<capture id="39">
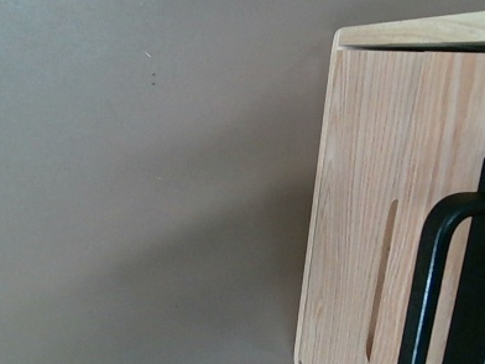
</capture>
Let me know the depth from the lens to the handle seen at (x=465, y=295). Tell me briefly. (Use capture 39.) Roughly 0.217 m.
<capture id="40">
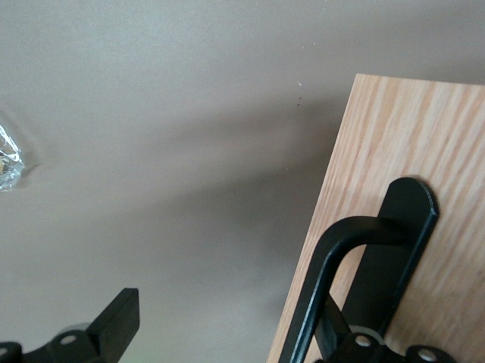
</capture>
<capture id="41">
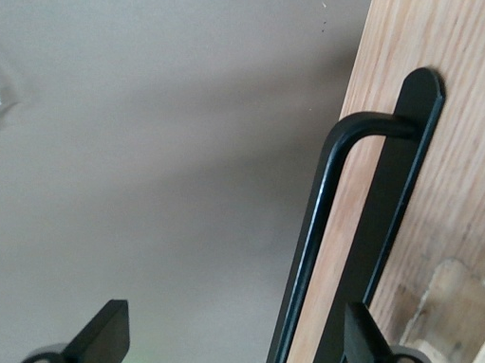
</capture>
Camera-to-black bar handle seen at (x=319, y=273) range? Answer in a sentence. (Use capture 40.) It's about 0.124 m away.
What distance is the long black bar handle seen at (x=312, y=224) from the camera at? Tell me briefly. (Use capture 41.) Roughly 0.156 m from the viewpoint.
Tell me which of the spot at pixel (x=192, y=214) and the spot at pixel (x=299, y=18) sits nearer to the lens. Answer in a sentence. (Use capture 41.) The spot at pixel (x=299, y=18) is closer to the camera.
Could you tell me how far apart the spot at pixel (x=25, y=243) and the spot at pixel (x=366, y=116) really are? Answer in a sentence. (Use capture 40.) It's about 0.409 m.
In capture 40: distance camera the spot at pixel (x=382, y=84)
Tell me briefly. Depth: 0.156 m.
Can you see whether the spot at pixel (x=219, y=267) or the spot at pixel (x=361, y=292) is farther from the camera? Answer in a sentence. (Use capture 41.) The spot at pixel (x=219, y=267) is the farther one.
